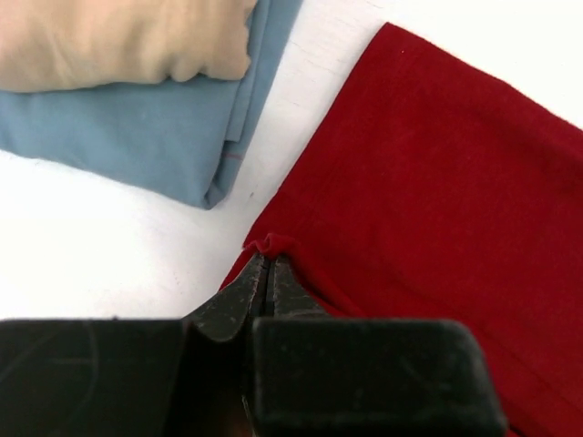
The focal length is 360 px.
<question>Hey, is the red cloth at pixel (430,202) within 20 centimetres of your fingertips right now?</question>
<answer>yes</answer>
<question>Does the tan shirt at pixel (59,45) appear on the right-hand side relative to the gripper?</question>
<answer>no</answer>
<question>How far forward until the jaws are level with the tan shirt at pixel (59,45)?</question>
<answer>Approx. 7.0 centimetres.</answer>
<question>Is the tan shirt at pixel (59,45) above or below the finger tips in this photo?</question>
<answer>Above.</answer>
